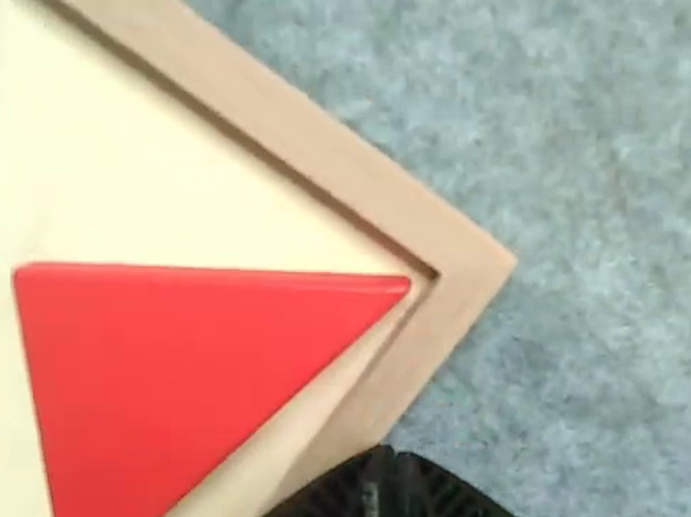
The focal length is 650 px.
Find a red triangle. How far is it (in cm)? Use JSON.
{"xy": [159, 365], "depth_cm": 11.3}
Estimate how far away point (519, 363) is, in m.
0.13
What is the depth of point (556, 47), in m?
0.11
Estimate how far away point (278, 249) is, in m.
0.12
